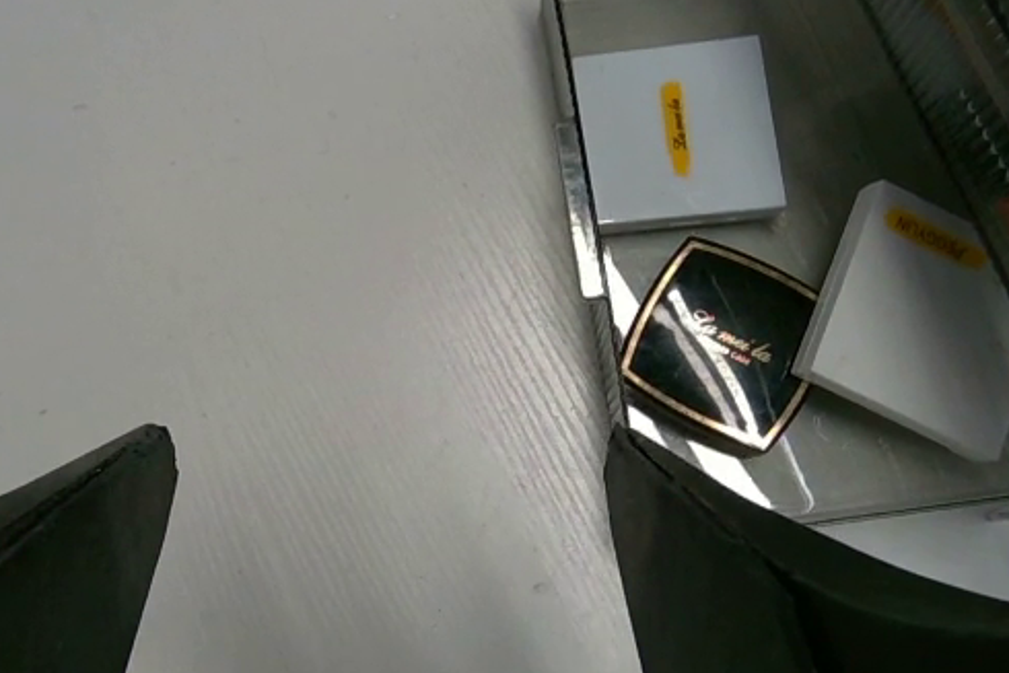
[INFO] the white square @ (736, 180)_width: 7.4 centimetres.
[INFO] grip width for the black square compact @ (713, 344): 6.5 centimetres.
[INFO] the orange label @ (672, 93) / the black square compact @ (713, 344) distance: 10.6 centimetres.
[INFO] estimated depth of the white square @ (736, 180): 31.3 centimetres.
